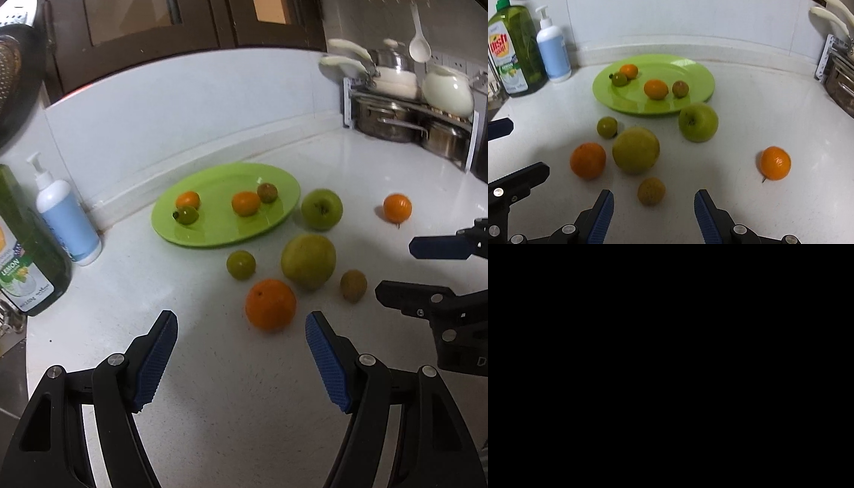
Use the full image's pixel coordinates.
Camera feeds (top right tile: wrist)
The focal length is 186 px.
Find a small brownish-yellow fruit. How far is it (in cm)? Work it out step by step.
Location: (651, 191)
Opposite edges: (640, 202), (661, 181)
Size in the image = sqrt((661 - 640)**2 + (202 - 181)**2) = 30 px
Real size ~ 2.8 cm
Depth = focal length * real size / size in the image = 186 * 2.8 / 30 = 17.4 cm
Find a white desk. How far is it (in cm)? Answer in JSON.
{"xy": [756, 104], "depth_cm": 29.0}
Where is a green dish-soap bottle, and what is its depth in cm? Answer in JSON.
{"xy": [514, 50], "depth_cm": 26.5}
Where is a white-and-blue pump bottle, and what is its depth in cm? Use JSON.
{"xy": [553, 54], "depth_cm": 31.7}
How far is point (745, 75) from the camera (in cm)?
36.5
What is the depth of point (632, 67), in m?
0.327
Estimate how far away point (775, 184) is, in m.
0.184
